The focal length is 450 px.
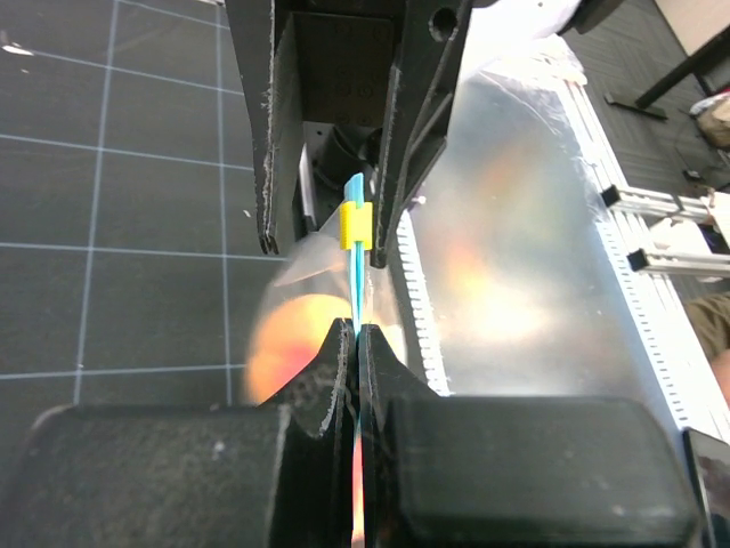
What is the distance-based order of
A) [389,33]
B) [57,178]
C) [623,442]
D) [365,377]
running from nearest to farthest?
1. [623,442]
2. [365,377]
3. [389,33]
4. [57,178]

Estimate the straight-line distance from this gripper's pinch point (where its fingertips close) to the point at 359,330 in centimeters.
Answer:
1.9

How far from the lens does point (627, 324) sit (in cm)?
61.7

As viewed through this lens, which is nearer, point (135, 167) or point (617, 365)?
point (135, 167)

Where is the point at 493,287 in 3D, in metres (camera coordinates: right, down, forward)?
(0.154, 0.013, 0.542)

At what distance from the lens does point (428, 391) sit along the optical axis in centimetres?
8.5

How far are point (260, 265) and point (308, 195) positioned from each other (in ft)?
0.323

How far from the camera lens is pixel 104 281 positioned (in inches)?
14.33

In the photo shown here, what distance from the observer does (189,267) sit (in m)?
0.399

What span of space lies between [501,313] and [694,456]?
0.306m

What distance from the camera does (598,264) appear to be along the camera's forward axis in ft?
2.119

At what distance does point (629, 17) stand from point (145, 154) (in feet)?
13.539

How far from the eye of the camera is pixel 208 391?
0.362 m

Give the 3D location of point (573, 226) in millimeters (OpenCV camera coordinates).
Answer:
(306, -73, 658)

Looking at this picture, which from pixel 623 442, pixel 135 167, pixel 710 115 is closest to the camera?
pixel 623 442

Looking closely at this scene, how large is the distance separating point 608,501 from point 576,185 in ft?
2.517

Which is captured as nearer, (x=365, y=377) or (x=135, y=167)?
(x=365, y=377)

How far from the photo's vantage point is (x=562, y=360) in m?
0.539

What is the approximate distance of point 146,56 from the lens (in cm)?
47.4

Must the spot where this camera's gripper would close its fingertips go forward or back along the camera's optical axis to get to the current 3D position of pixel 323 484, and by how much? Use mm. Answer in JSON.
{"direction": "back", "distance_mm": 94}

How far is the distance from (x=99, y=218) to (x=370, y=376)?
0.377m

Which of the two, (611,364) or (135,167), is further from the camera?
(611,364)

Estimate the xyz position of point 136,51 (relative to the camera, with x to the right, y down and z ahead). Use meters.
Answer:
(-0.244, -0.238, 0.471)

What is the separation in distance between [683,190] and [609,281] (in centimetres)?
254.0

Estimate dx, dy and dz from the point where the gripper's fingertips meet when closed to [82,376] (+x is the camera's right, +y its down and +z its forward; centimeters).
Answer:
(-20.8, 5.6, 18.1)

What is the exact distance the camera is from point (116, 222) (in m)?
0.388

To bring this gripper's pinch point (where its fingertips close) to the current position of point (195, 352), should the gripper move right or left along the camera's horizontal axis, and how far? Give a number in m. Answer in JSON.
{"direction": "left", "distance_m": 0.138}
